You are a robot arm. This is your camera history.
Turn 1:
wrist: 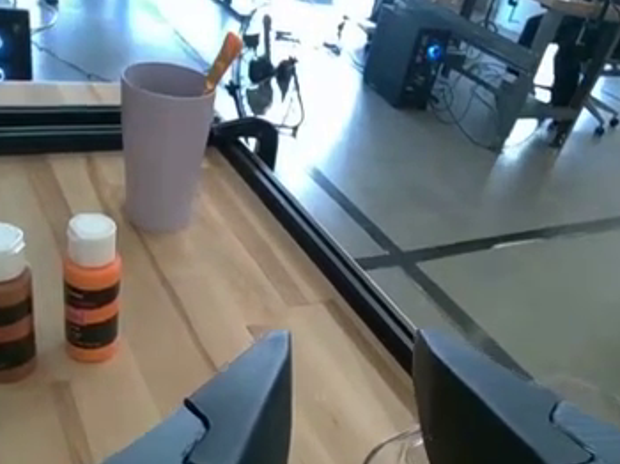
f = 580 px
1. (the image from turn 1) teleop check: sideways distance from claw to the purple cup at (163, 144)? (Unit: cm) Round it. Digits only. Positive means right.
-13
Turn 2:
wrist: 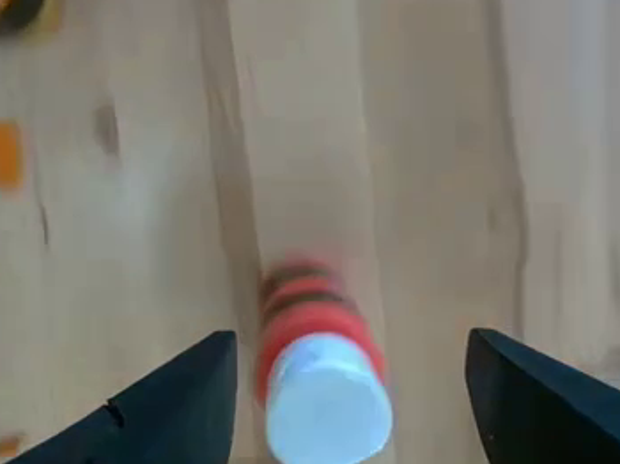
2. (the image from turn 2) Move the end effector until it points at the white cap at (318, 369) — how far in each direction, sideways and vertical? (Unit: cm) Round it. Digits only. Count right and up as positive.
(-1, -1)
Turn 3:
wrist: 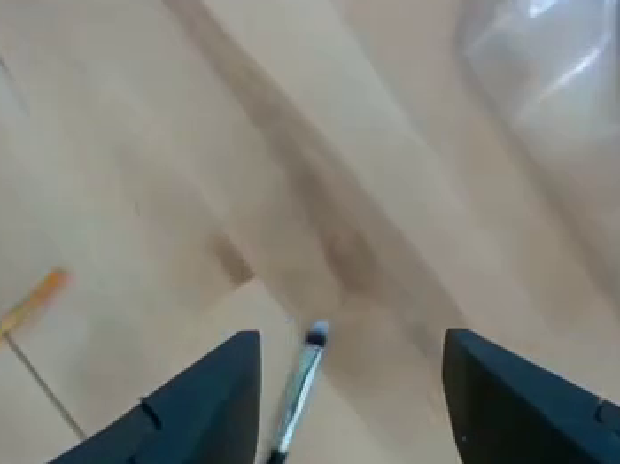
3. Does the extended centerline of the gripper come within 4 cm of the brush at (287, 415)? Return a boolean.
False
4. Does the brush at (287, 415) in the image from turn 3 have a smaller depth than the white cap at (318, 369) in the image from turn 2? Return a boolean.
False
